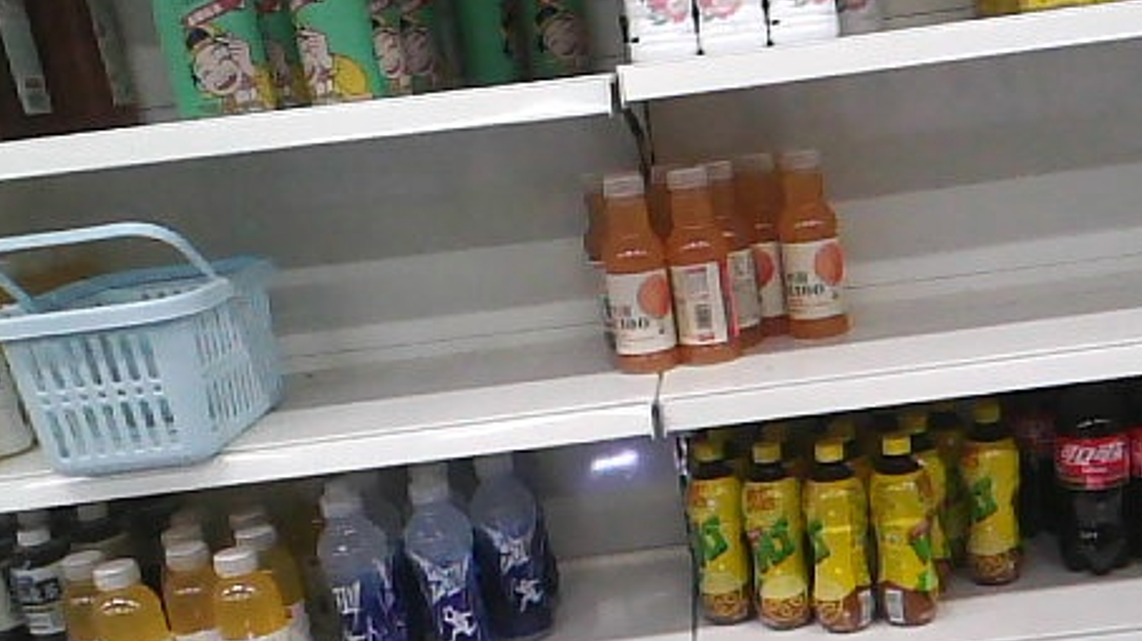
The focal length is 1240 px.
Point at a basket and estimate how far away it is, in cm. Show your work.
Position in the image: (147, 365)
Edge pixels: (12, 361), (269, 329)
Span in pixels = √((269 - 12)² + (361 - 329)²) = 259 px
True span ≈ 23.8 cm
Depth = focal length × true span / span in pixels = 1240 × 23.8 / 259 = 113.9 cm
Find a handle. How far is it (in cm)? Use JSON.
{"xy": [109, 232], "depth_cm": 107.0}
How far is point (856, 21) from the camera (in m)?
1.299
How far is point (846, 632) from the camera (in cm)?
130.1
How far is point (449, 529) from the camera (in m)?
1.276
